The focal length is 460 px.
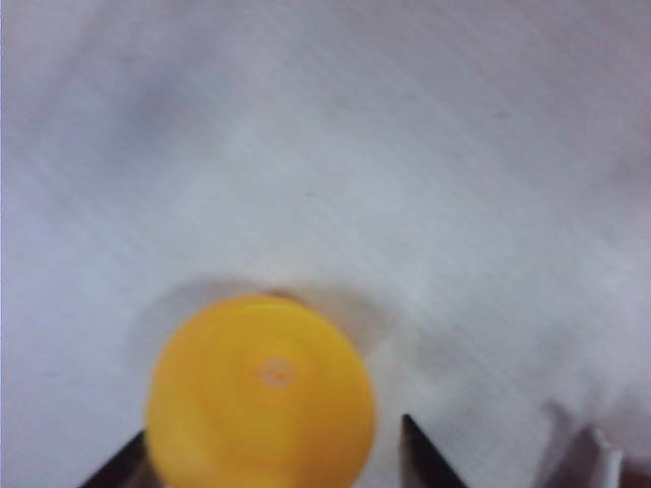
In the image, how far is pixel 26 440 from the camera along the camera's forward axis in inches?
5.17

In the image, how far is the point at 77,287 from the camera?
124mm

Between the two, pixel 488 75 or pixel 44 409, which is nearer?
pixel 488 75

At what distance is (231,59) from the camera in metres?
0.112

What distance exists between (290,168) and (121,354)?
0.068 meters

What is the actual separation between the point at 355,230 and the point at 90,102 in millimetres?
74

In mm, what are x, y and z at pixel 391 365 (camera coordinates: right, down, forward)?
(15, 31, 117)

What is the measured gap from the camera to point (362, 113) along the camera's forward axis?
0.362 feet

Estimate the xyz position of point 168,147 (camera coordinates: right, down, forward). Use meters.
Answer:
(-0.041, -0.024, 0.116)

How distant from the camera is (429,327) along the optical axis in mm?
115

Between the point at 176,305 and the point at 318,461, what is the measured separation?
5.8cm

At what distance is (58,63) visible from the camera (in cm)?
11.7

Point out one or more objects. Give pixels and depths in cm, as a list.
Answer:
- yellow duck doll [261,390]: 8.9 cm

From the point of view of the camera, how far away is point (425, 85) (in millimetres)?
108

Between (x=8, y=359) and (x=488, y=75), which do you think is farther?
(x=8, y=359)

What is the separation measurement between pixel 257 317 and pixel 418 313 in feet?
0.132

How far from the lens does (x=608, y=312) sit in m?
0.110
